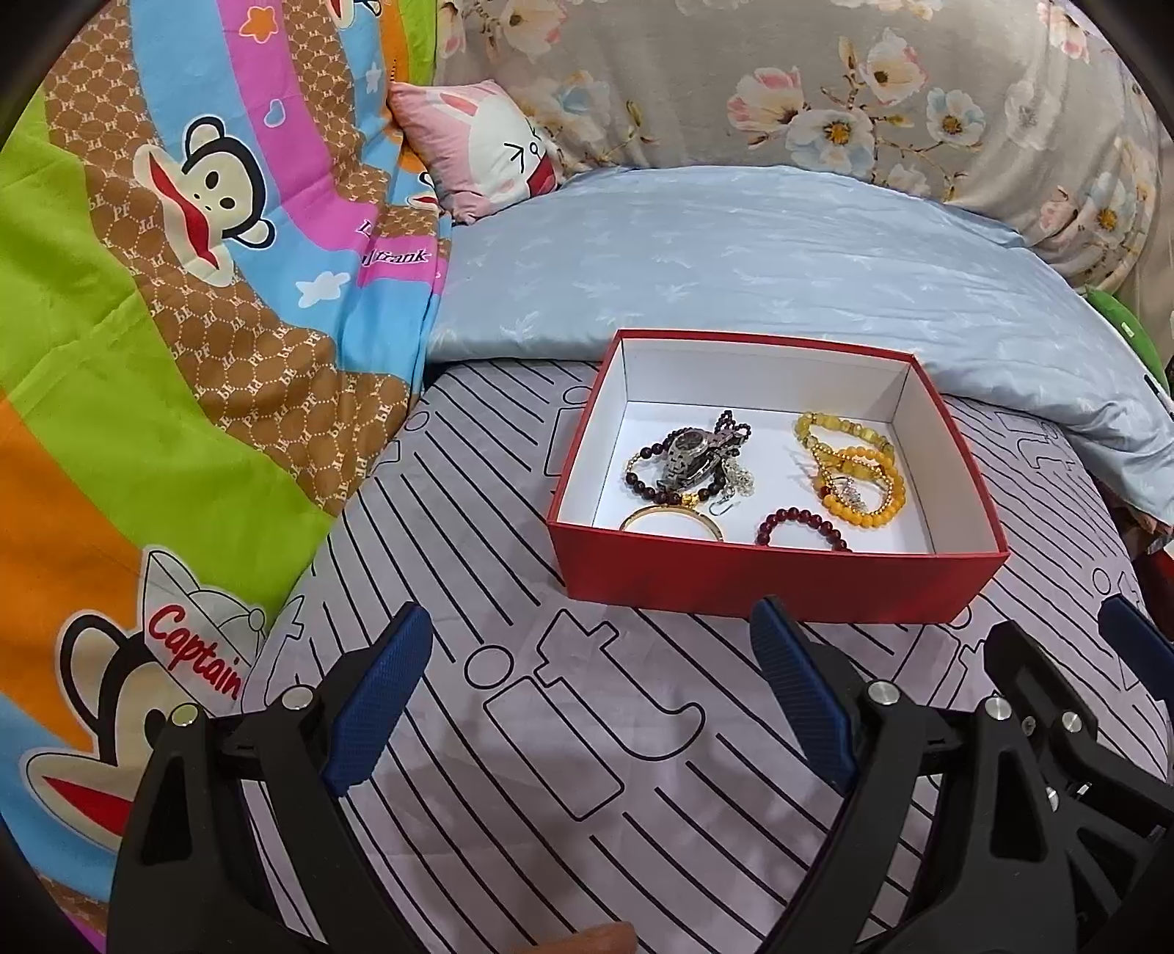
Would the red box at (778, 584) appear on the left or right if this photo were shown unmirrored? -> Right.
Dragging the red box at (778, 584) to the left in the image: away from the centre or toward the centre? -> Toward the centre.
